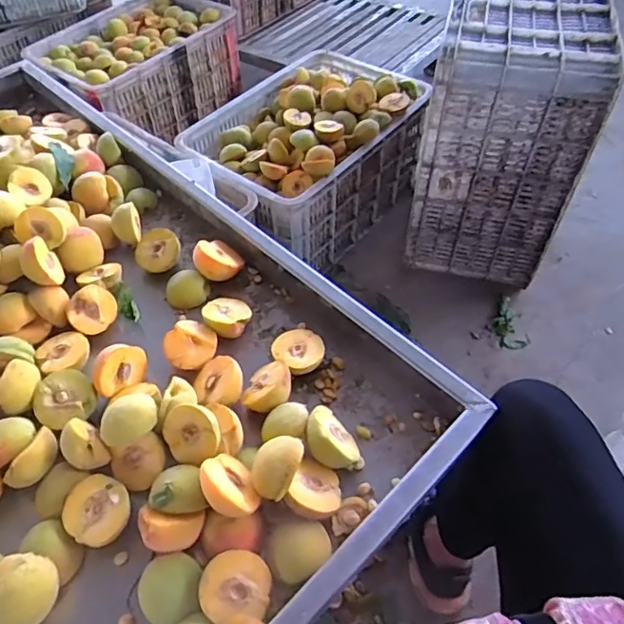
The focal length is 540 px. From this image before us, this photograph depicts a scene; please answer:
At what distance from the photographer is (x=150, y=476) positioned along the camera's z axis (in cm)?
54.5

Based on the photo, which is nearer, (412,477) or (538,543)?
(412,477)

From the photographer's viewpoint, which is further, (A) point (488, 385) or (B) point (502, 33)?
(A) point (488, 385)

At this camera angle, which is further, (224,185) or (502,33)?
(224,185)

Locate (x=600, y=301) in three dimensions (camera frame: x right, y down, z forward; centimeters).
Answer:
(61.6, -2.7, 121.4)

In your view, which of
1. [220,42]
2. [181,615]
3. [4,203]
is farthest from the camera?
[220,42]

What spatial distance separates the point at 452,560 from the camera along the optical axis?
0.80 metres

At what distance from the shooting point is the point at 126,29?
1482mm

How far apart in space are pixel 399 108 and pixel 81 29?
96.8 centimetres

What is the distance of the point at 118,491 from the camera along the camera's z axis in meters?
0.52

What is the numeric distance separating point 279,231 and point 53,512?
701 millimetres

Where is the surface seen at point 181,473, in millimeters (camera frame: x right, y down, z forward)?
(-123, 149, 509)

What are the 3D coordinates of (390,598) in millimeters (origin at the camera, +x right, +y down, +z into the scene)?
(113, 419, 841)

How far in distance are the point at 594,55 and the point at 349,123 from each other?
1.502 ft

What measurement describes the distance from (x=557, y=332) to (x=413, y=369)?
706mm

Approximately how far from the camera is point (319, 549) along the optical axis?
50.8 cm

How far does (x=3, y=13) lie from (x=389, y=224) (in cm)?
125.6

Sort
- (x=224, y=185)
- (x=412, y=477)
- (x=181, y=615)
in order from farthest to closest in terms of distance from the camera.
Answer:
1. (x=224, y=185)
2. (x=412, y=477)
3. (x=181, y=615)

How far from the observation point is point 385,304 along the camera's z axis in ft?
3.97

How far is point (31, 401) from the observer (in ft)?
1.92

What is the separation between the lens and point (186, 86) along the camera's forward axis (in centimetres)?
145.9

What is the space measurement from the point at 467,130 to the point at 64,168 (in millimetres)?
683

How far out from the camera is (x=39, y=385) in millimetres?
593
